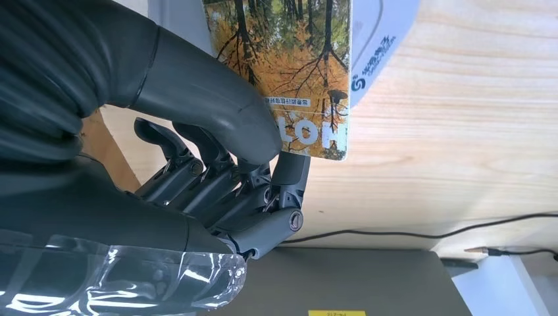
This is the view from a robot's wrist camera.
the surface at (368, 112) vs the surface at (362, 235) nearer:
the surface at (368, 112)
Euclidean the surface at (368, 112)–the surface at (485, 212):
252 millimetres
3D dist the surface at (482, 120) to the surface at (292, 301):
300 millimetres
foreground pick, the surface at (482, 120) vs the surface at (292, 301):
the surface at (482, 120)
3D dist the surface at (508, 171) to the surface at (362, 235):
194 millimetres
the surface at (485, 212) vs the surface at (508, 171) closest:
the surface at (508, 171)
